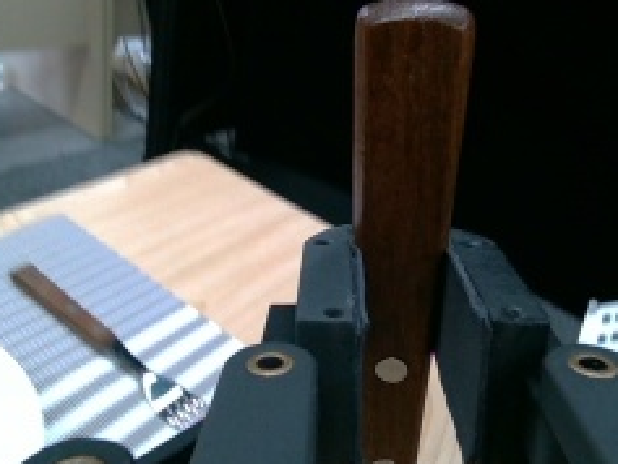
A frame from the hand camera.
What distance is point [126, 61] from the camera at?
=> 81.5 inches
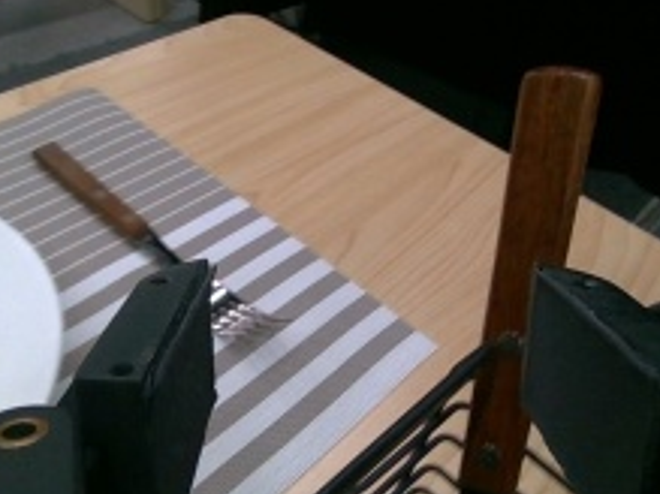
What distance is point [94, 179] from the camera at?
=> 14.7 inches
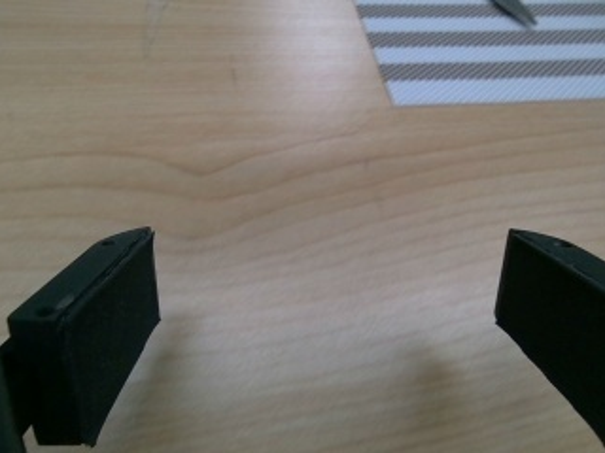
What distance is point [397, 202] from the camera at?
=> 5.6 inches
